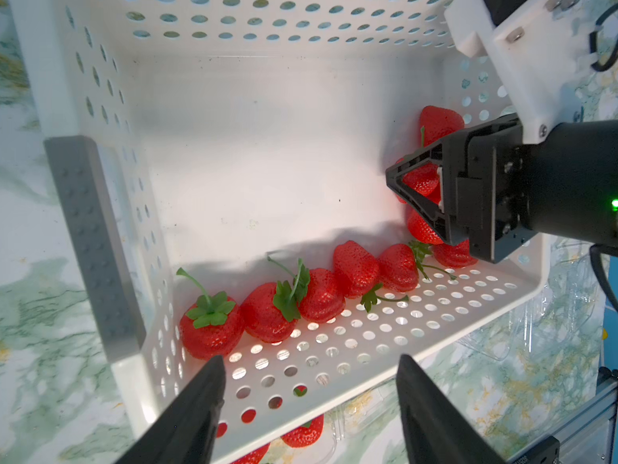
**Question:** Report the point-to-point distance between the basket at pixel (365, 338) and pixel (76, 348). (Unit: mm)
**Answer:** Roughly 189mm

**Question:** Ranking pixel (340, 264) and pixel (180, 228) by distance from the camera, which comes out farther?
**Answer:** Pixel (340, 264)

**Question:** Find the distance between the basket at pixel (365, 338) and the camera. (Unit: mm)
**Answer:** Roughly 192mm

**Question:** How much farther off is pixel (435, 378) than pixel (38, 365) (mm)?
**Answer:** Roughly 156mm

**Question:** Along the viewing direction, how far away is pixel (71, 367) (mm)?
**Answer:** Roughly 170mm

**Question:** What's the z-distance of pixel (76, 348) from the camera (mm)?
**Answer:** Roughly 169mm

